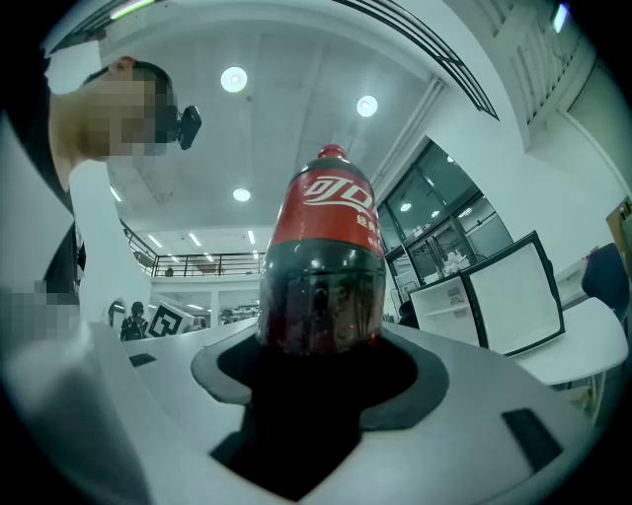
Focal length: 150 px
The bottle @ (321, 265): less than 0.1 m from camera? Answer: Yes
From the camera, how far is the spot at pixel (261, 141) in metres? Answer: Approximately 3.54 m
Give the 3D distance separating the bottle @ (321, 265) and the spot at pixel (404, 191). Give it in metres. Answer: Approximately 5.13 m
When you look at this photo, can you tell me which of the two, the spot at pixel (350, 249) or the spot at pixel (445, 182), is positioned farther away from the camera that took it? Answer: The spot at pixel (445, 182)
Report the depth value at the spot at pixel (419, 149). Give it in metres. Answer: Approximately 3.11 m
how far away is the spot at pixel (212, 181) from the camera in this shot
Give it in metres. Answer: Approximately 4.01 m
